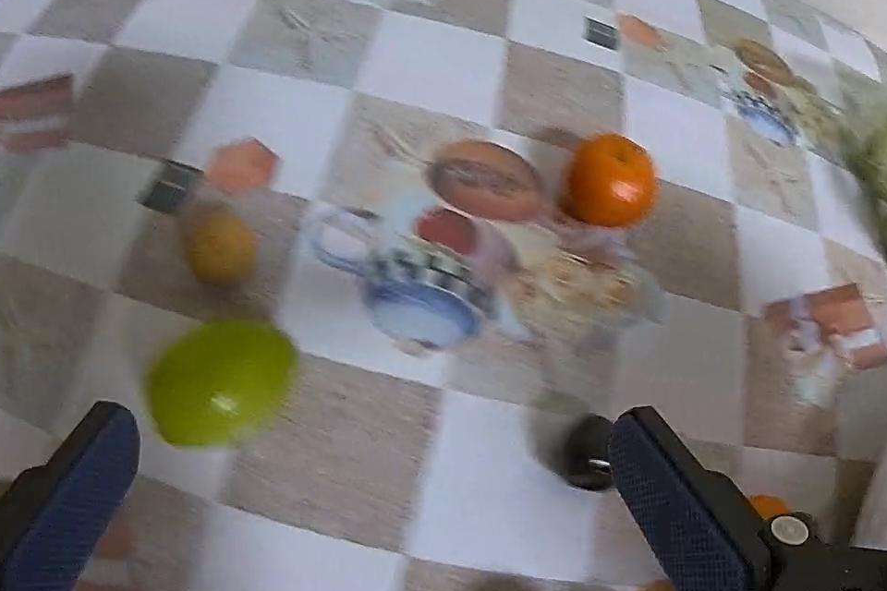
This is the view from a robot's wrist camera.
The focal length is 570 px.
To slide the dull yellow-brown fruit @ 218,242 toward the orange @ 613,179, which way should I push it, right or left, from the camera's view?
A. right
B. left
A
If the photo is rotated 90 degrees clockwise, which ends up farther right: the glossy lime-green fruit @ 218,383 or the orange @ 613,179?
A. the glossy lime-green fruit
B. the orange
B
If a person described the dull yellow-brown fruit @ 218,242 as being to the left of the orange @ 613,179 here, did they get it right?
A. no
B. yes
B
To group a napkin with the glossy lime-green fruit @ 218,383, which side of the photo, left or right, should it be placed on?
A. left
B. right
A
Scrolling through this picture from its upper end, which of the glossy lime-green fruit @ 218,383 or the orange @ 613,179 do you come across first?
A. the orange
B. the glossy lime-green fruit
A
